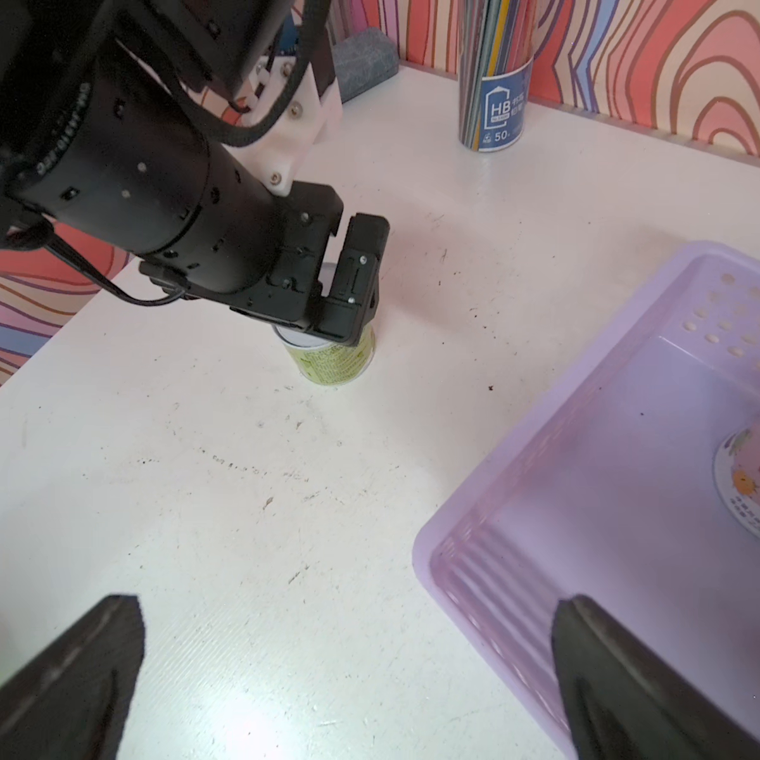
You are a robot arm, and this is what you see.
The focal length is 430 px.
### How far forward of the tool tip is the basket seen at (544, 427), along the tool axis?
Approximately 14.2 centimeters.

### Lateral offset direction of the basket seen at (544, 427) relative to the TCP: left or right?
Should be right.

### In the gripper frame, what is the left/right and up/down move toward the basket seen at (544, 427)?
It's 10.6 centimeters to the right and 4.3 centimeters down in the gripper's frame.

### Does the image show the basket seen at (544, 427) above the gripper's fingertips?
Yes.

